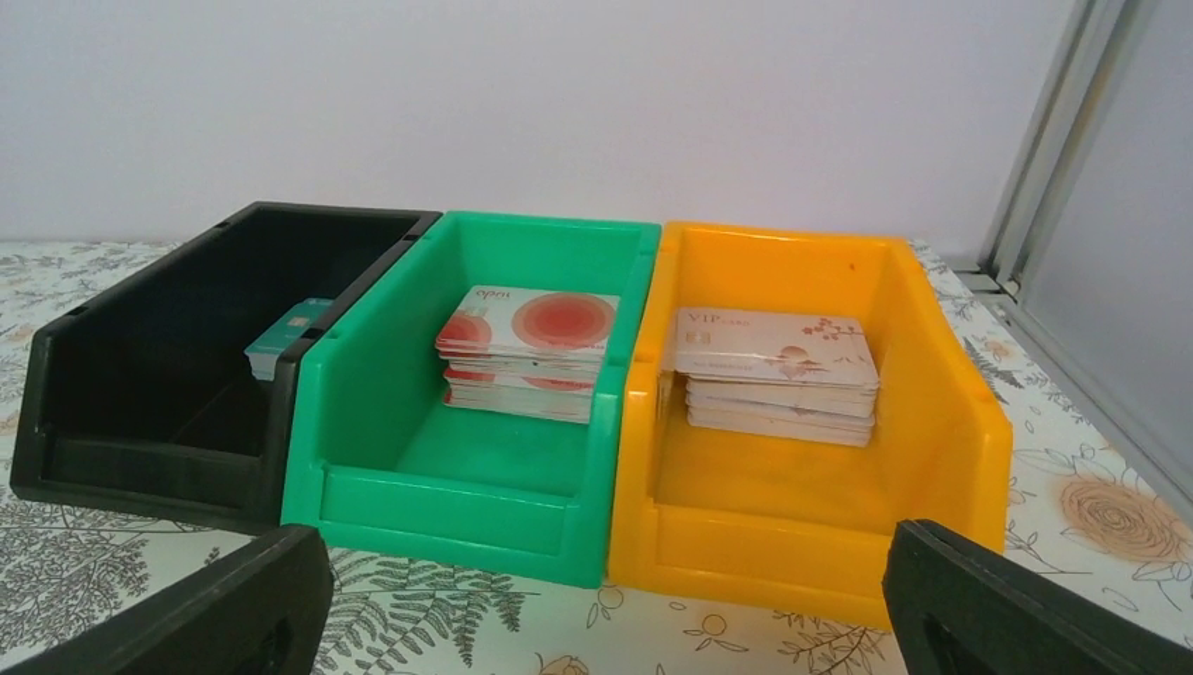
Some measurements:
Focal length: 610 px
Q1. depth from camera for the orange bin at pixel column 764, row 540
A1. 0.194 meters

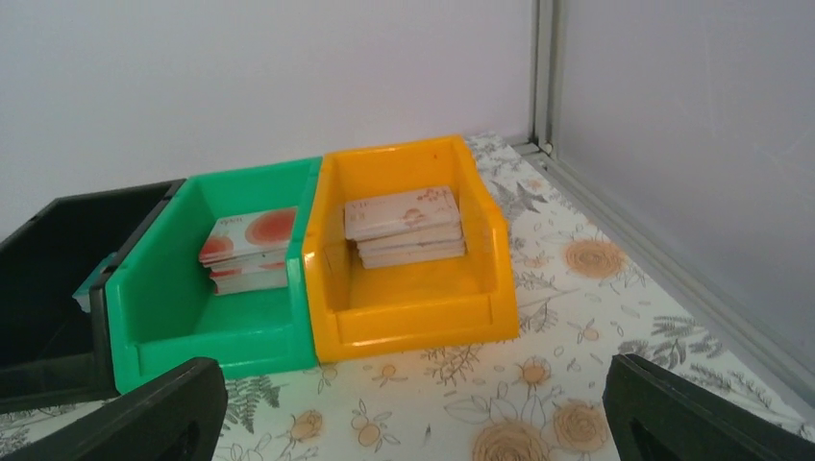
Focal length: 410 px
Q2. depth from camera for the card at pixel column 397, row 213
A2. 0.341 meters

